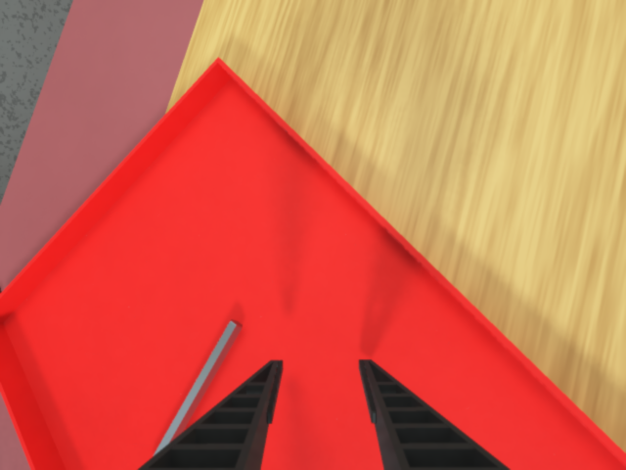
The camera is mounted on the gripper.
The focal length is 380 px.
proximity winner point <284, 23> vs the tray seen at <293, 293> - the tray seen at <293, 293>
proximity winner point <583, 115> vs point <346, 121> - point <583, 115>
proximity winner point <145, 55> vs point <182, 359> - point <182, 359>
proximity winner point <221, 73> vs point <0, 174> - point <221, 73>
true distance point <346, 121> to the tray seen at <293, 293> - 8.7 cm
